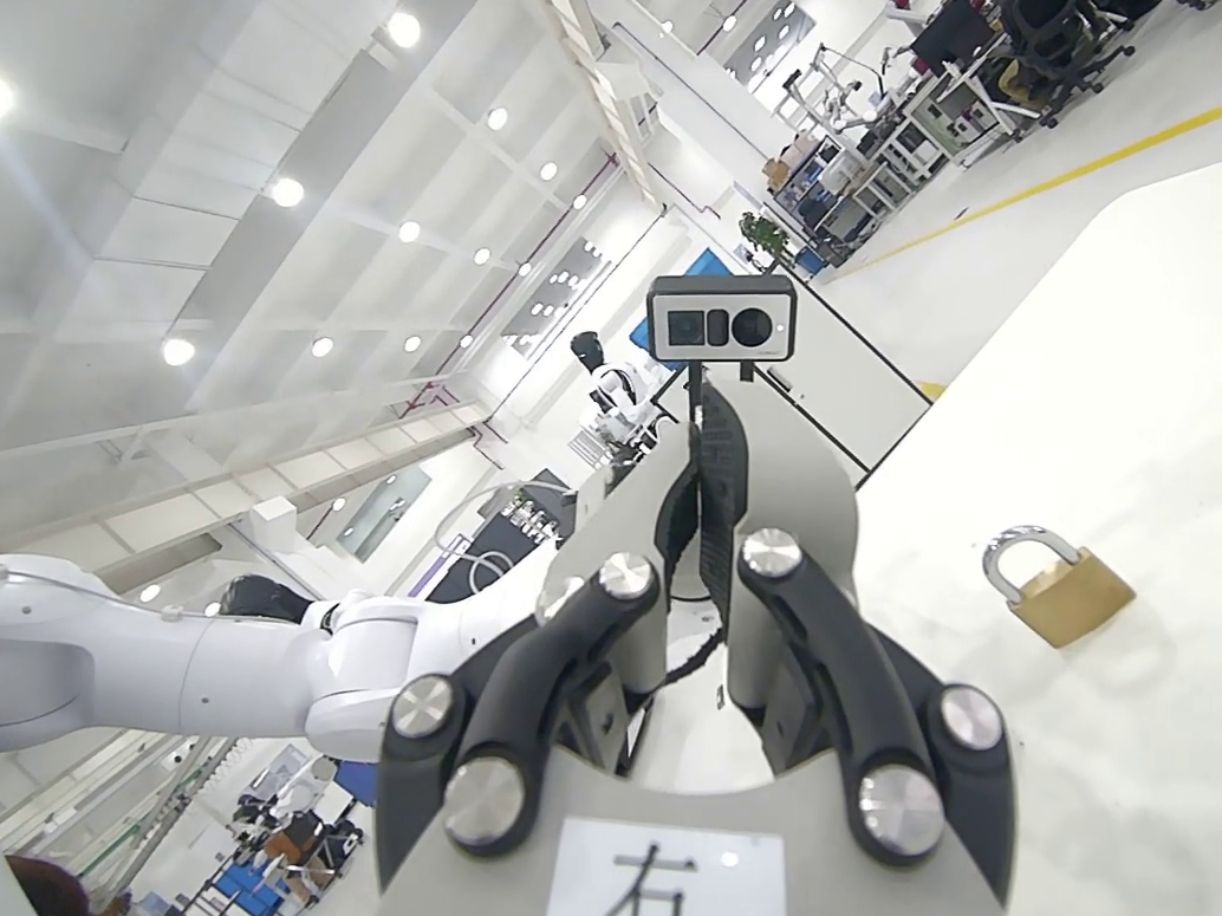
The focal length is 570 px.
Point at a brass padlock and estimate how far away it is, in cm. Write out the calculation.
Position in the image: (1060, 595)
Edge pixels: (1018, 619), (1082, 547)
Size in pixels = √((1082 − 1018)² + (619 − 547)²) = 96 px
Real size ≈ 4.4 cm
Depth = focal length × real size / size in pixels = 570 × 4.4 / 96 = 26.1 cm
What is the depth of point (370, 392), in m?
5.623
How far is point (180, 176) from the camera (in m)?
2.748
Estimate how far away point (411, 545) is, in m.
5.908
